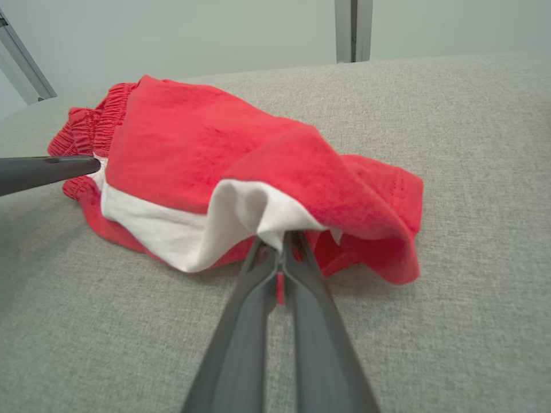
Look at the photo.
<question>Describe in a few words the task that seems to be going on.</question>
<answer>manipulating or folding a garment</answer>
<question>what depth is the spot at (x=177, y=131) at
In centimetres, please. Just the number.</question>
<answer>16.5</answer>
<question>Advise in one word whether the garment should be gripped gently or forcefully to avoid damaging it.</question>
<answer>gently</answer>
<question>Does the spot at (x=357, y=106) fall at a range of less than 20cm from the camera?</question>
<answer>no</answer>
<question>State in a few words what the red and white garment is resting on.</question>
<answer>a light grey surface</answer>
